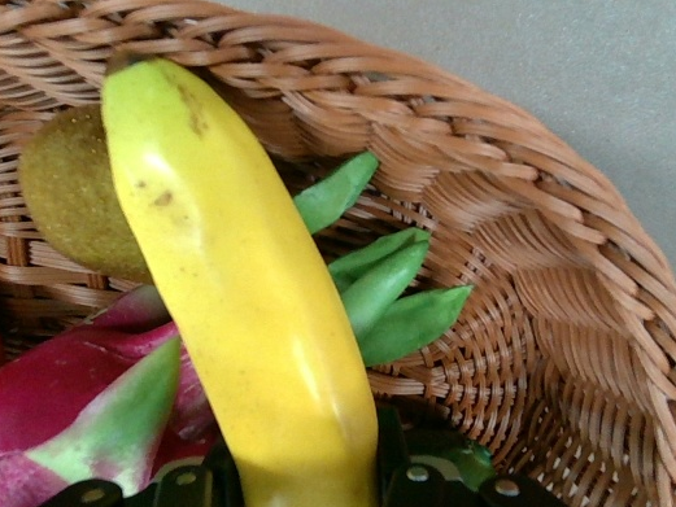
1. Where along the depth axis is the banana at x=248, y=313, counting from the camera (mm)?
106 mm
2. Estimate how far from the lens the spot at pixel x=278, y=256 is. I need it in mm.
107 mm
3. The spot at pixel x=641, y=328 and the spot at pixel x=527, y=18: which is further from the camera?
The spot at pixel x=527, y=18
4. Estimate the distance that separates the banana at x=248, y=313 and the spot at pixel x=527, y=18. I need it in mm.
131 mm
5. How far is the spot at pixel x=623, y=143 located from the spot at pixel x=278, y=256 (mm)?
131 mm
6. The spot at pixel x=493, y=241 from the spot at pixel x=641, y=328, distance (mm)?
54 mm
